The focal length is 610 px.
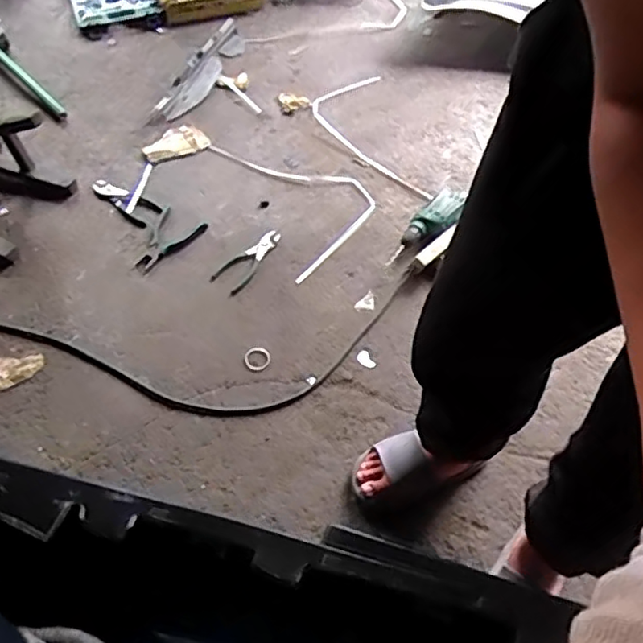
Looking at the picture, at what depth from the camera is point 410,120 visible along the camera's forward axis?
1.64 meters

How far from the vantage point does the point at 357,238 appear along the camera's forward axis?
142.9 cm

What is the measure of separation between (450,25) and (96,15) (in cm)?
106.3

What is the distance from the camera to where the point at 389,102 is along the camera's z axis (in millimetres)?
1687

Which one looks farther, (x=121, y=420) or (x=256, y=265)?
(x=256, y=265)

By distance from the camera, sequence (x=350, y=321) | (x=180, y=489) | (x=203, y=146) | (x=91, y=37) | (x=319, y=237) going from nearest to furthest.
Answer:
(x=180, y=489)
(x=350, y=321)
(x=319, y=237)
(x=203, y=146)
(x=91, y=37)

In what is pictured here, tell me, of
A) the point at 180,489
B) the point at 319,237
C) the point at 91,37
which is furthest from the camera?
the point at 91,37

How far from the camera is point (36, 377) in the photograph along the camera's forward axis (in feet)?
4.06

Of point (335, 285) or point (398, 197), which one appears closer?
point (335, 285)

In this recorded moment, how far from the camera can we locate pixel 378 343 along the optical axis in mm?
1270

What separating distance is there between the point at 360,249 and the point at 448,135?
45.2 centimetres

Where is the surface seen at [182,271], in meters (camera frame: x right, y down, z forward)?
(-0.317, -0.113, 1.368)

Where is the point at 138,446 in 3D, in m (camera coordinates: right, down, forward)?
(-0.352, 0.240, 1.138)

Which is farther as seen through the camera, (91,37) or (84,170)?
(91,37)

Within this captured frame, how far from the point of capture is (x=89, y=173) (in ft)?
5.08

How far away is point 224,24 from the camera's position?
176.6 centimetres

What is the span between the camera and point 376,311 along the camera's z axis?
130.8cm

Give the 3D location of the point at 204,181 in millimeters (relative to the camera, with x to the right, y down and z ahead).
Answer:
(-297, -351, 1527)

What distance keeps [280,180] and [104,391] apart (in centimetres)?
67.4

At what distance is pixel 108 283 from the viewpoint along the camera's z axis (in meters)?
1.35

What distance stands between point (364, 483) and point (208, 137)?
0.99 meters

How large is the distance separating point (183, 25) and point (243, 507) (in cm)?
141.3

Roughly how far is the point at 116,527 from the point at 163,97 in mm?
1544
